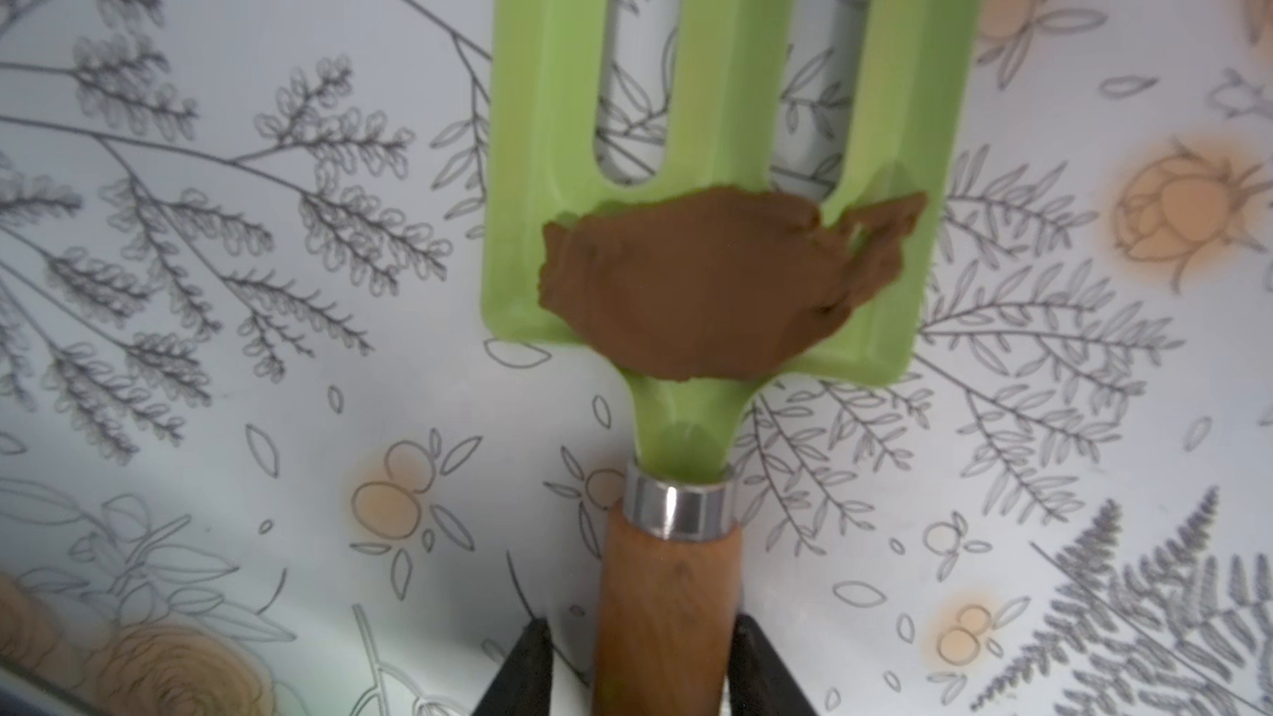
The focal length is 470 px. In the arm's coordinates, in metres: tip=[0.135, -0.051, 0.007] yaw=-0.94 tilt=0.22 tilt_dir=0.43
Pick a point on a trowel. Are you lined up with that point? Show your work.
Trowel: pixel (720, 97)
Spot straight below the gripper: (635, 637)
Error right in the picture ~ 0.012 m
Error up in the picture ~ 0.091 m
Picture right, in the arm's axes = (cos(yaw), sin(yaw)) = (cos(-0.94), sin(-0.94)) = (0.590, -0.808)
Picture up, in the arm's axes = (-sin(yaw), cos(yaw)) = (0.808, 0.590)
Move = error right * picture right + error up * picture up = 0.012 * (0.590, -0.808) + 0.091 * (0.808, 0.590) = (0.081, 0.044) m
New position = tip + move = (0.135, -0.051) + (0.081, 0.044) = (0.216, -0.007) m
Distance to move = sqrt(0.081**2 + 0.044**2) = 0.092 m
Lined up (within 0.02 m)? 0.092 >= 0.02, so no
